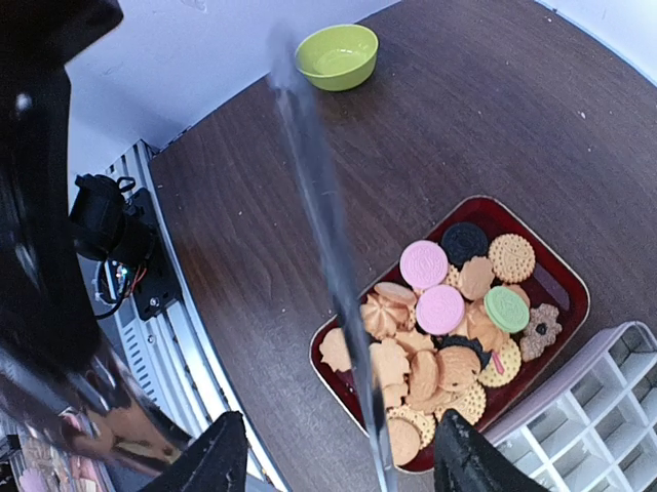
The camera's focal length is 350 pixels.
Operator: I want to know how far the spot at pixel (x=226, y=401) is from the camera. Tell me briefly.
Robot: It's about 33.8 centimeters away.
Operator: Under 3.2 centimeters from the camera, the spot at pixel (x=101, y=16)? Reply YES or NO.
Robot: NO
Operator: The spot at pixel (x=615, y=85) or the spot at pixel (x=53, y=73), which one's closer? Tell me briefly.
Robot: The spot at pixel (x=53, y=73), it seems.
